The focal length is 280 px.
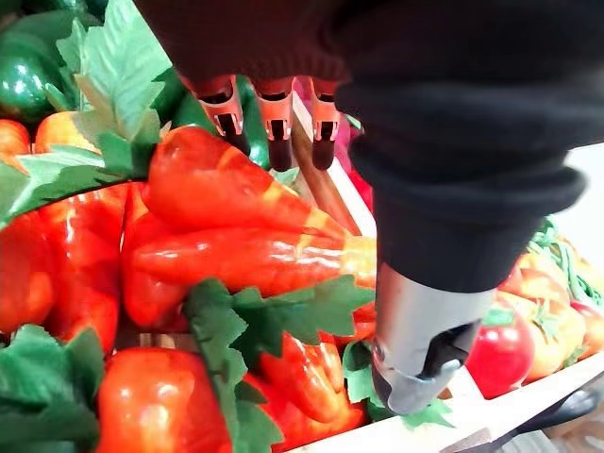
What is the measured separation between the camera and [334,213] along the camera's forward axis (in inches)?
8.66

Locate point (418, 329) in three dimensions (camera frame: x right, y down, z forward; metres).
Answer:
(0.029, 0.025, 0.077)

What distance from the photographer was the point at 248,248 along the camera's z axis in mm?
117

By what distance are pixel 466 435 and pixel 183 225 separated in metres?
0.159

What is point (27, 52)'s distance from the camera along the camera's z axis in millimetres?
152

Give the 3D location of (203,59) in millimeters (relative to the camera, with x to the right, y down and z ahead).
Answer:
(-29, -49, 79)

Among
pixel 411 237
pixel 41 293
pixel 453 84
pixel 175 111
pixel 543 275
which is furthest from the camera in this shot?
pixel 543 275

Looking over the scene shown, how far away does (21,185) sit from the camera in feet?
0.292

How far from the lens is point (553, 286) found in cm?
32.3

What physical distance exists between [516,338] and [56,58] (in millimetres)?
323

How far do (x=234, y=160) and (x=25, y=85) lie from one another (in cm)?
13.2

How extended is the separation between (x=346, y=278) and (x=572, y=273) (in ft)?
1.545

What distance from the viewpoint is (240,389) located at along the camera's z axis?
4.19 inches

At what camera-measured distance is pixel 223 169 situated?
0.117m

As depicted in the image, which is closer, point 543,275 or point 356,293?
point 356,293

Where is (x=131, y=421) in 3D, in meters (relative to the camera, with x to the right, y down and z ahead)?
(-0.051, 0.053, 0.082)

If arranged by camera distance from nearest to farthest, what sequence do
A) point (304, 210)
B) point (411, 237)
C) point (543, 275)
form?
point (411, 237) < point (304, 210) < point (543, 275)

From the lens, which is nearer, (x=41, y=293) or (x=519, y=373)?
(x=41, y=293)

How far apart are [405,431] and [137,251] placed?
13.6cm

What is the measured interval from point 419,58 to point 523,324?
20.5cm

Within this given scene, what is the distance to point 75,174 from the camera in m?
0.097

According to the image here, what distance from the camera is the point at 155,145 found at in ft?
0.366

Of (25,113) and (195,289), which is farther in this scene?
(25,113)
